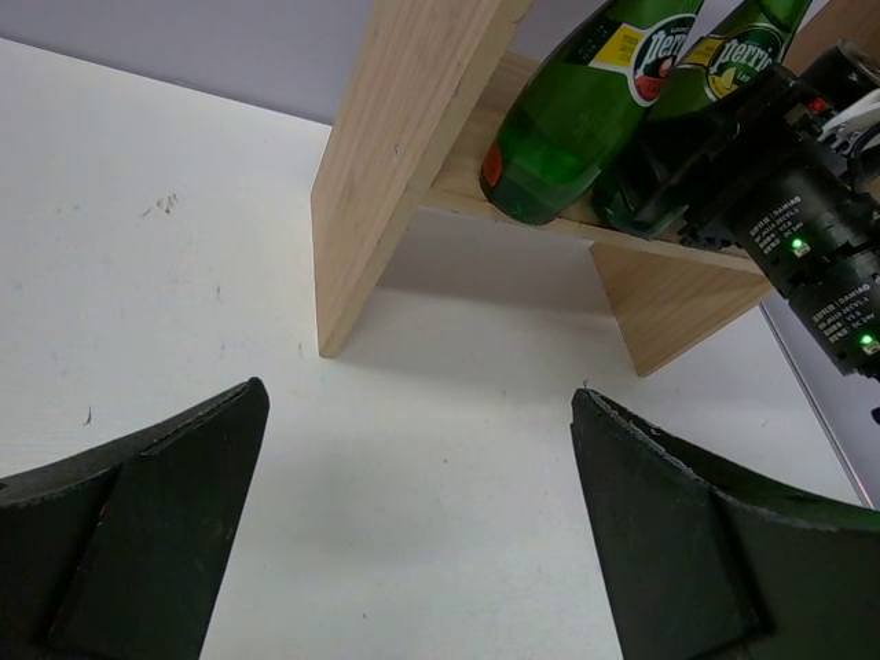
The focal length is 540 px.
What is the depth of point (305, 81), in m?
0.59
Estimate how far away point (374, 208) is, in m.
0.37
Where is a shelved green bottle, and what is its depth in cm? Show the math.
Position in the image: (587, 96)
Edges: (546, 62), (634, 130)
Apparent size = sqrt((634 - 546)**2 + (130 - 62)**2) = 111 px
True size ~ 6.0 cm
Depth = focal length * true size / apparent size = 540 * 6.0 / 111 = 29.2 cm
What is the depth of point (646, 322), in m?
0.64
